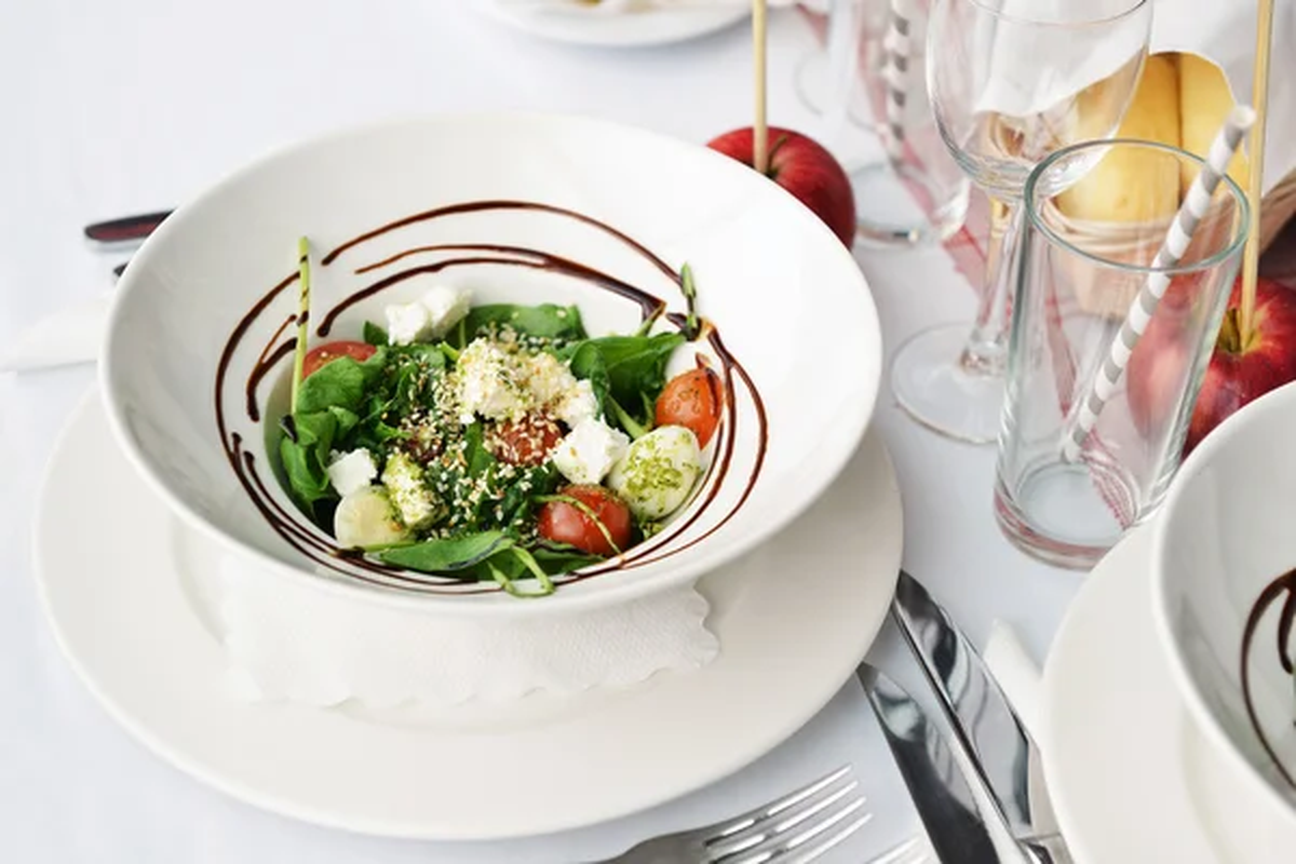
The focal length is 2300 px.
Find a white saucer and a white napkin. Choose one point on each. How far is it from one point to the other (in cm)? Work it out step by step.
White saucer: at (456, 750), depth ≈ 71.6 cm
White napkin: at (439, 646), depth ≈ 73.3 cm
Gap across the image ≈ 3.1 cm
Depth gap = 73.3 - 71.6 = 1.7 cm
Distance = √(gap across the image² + depth gap²) = √(3.1² + 1.7²) = 3.5 cm
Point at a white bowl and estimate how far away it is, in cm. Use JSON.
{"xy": [484, 160], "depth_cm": 84.6}
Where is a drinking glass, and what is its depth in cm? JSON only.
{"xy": [1085, 335], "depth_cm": 78.7}
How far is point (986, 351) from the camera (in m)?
0.881
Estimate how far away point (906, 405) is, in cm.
86.2
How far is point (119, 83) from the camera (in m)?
1.043
